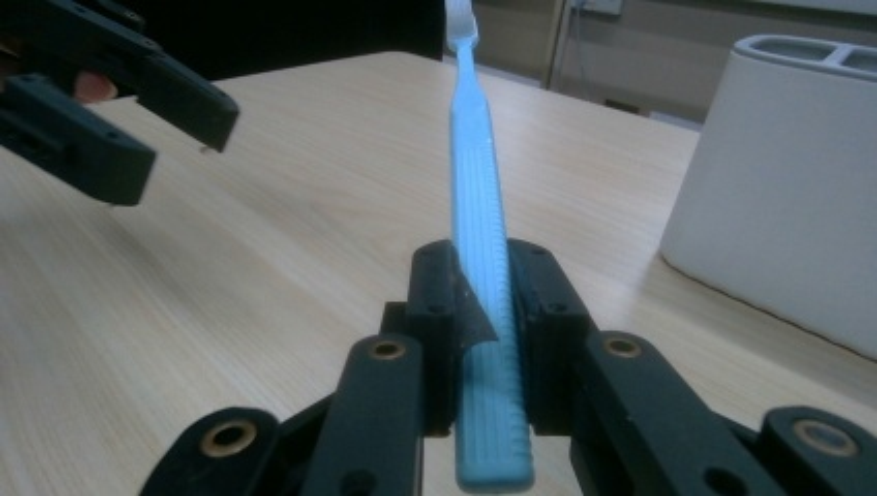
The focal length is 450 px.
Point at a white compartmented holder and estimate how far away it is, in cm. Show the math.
Pixel: (772, 230)
Opposite edges: (769, 36), (769, 311)
Size in the image = 311 - 36 = 275 px
Physical size ≈ 13.4 cm
Depth = focal length · physical size / size in the image = 450 · 13.4 / 275 = 21.9 cm
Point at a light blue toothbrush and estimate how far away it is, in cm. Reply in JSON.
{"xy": [495, 459], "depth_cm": 7.0}
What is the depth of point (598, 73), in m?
1.542
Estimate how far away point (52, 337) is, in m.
0.186
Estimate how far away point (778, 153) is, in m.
0.188
